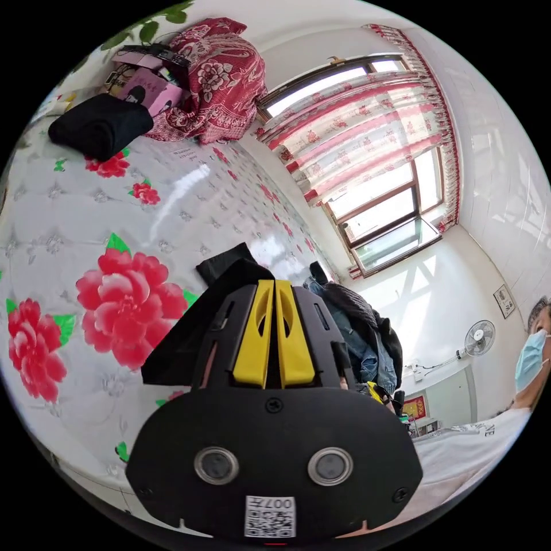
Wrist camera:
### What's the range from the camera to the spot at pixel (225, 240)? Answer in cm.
51.6 cm or so.

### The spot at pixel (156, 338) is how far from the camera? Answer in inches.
It's 8.5 in away.

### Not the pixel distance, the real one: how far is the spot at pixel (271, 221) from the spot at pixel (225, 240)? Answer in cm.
It comes to 60.1 cm.

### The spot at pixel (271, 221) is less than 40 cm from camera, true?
no

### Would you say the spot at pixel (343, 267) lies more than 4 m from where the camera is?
no

